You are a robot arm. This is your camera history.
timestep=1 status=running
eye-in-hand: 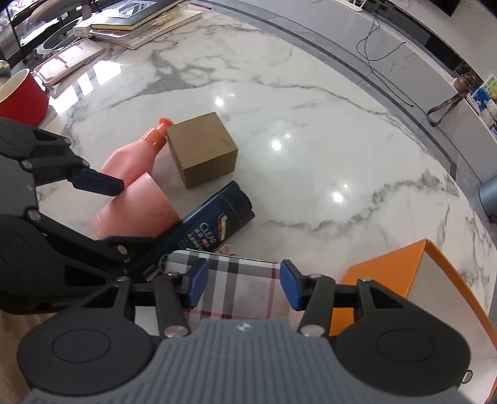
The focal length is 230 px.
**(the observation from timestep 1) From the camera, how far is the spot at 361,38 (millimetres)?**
1043 millimeters

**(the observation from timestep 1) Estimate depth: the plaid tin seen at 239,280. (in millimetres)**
178 millimeters

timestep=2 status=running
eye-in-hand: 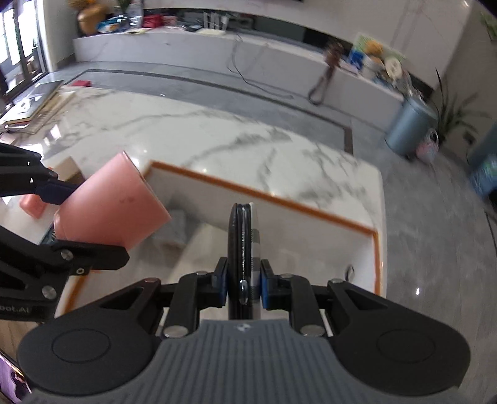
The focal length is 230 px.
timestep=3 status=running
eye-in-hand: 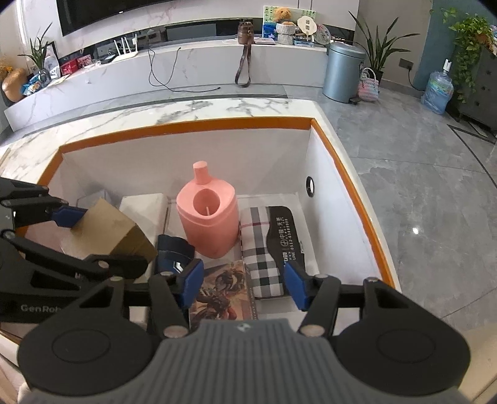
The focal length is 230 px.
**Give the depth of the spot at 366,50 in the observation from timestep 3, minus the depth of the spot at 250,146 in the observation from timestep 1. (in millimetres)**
1095 millimeters

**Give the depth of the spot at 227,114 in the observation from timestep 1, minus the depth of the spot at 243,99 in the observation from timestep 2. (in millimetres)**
-1069 millimeters

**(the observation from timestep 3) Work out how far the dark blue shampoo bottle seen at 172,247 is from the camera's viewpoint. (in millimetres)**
221 millimeters

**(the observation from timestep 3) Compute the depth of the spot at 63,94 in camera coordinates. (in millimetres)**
1363 millimeters

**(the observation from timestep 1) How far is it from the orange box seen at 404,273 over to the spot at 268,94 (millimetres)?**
304 millimeters

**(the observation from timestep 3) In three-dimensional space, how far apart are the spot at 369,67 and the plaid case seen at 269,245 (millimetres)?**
1852 millimeters

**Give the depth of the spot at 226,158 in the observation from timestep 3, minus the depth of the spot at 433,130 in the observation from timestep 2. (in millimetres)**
-970 millimeters

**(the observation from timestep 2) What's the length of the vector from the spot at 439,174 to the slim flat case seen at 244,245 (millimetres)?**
1970 millimeters

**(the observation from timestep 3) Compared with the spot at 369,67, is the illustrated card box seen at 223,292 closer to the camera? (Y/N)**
Y

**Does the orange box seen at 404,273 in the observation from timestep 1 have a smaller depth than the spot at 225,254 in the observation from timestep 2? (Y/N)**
Y

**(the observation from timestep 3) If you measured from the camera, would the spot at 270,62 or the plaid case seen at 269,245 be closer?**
the plaid case seen at 269,245

